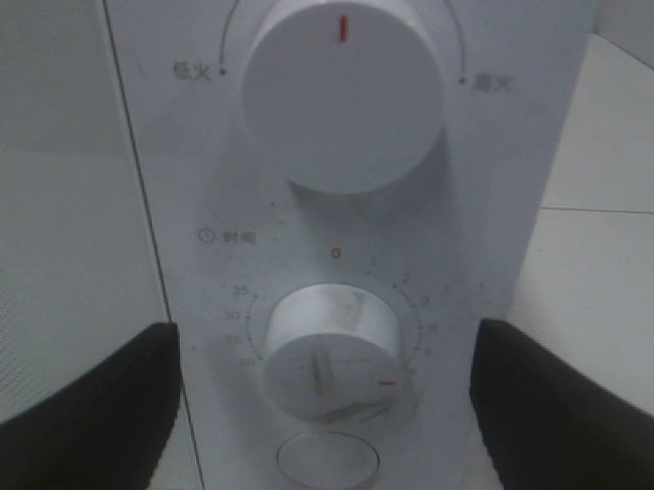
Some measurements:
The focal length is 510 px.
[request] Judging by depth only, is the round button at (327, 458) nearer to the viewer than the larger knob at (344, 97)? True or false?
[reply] false
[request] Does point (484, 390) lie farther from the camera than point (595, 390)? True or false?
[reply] true
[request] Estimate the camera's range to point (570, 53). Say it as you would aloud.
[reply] ten centimetres
